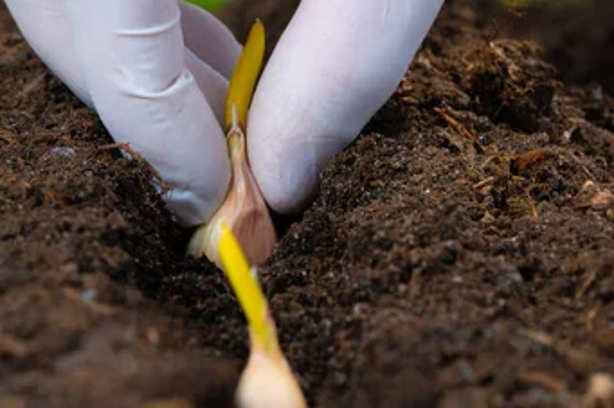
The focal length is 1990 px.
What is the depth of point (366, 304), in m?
0.389
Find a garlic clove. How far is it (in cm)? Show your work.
Position in the image: (242, 177)
Edge pixels: (218, 263), (256, 22)
Size in pixels = √((256 - 218)² + (263 - 22)²) = 244 px
Actual size ≈ 5.4 cm
Distance from the camera = focal length × actual size / size in pixels = 1990 × 5.4 / 244 = 44.0 cm
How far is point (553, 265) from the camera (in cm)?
39.3
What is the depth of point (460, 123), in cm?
45.2
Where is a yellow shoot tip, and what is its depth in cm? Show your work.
Position in the image: (247, 292)
Edge pixels: (222, 223), (272, 354)
Size in pixels = √((272 - 222)² + (354 - 223)²) = 140 px
Actual size ≈ 2.6 cm
Distance from the camera = focal length × actual size / size in pixels = 1990 × 2.6 / 140 = 37.0 cm
